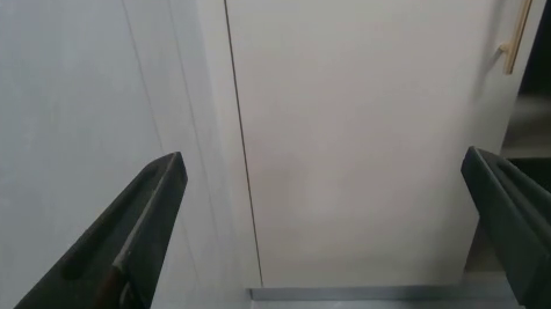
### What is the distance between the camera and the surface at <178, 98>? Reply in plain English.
0.371 m.

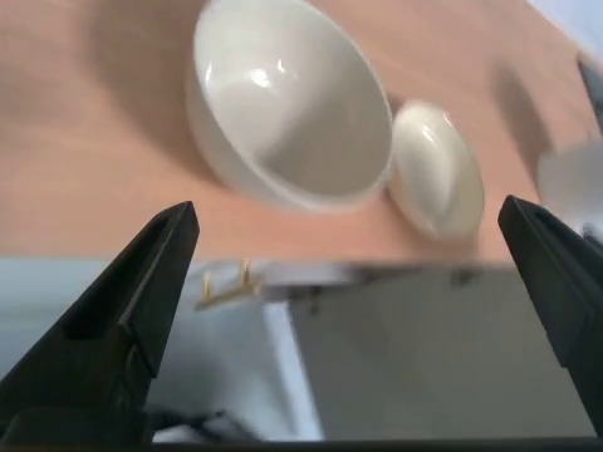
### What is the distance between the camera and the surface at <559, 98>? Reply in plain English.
0.762 m.

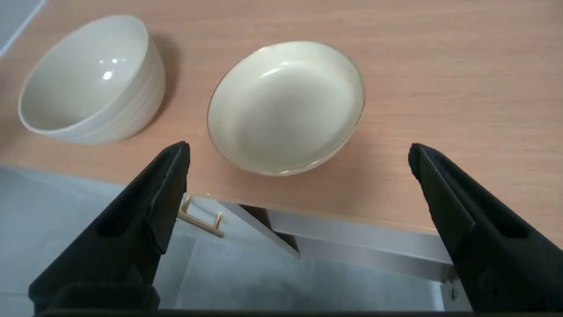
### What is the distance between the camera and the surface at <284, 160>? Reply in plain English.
0.238 m.

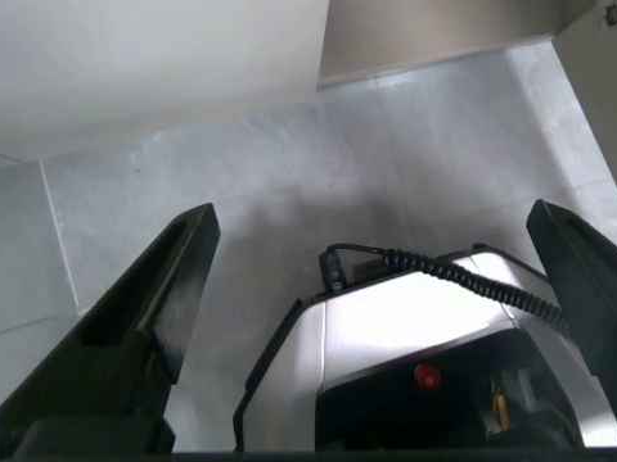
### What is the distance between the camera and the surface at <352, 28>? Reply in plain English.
0.549 m.

